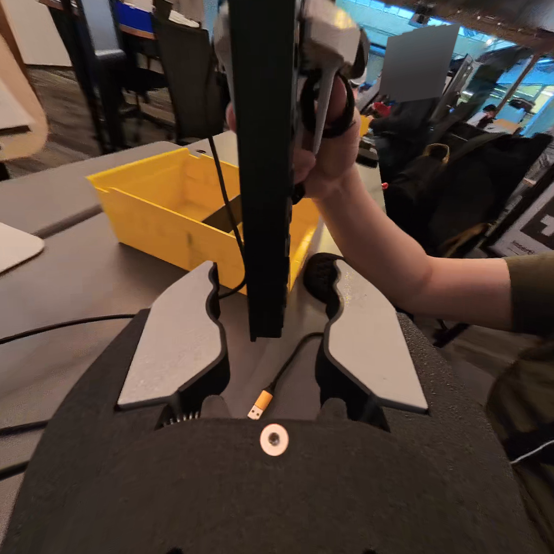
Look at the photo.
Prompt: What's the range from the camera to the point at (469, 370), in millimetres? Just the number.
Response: 497

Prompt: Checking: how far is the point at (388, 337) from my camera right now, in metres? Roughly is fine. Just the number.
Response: 0.08

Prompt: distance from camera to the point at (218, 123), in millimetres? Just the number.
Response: 1400

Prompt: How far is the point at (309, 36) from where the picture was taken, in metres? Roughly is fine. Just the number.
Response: 0.09

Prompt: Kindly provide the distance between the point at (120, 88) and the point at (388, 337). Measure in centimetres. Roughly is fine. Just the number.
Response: 327

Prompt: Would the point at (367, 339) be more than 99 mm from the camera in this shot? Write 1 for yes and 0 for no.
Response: 0

